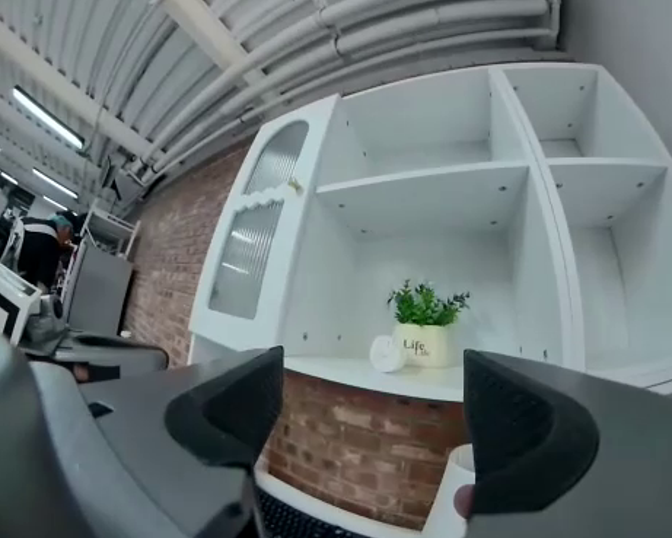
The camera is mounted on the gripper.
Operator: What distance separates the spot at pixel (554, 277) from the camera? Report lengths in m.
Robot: Close to 0.193 meters.
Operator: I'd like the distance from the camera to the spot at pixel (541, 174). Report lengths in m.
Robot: Roughly 0.218 meters from the viewpoint.
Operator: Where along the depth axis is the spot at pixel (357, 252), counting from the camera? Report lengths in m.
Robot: The spot at pixel (357, 252) sits about 0.593 meters away.
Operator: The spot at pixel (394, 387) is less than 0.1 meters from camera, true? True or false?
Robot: False
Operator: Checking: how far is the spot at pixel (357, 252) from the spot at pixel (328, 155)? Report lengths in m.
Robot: Around 0.263 meters, point to point.
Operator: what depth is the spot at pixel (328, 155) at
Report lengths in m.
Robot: 0.463 meters.
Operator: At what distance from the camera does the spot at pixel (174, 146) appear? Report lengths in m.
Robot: It's about 1.654 meters away.
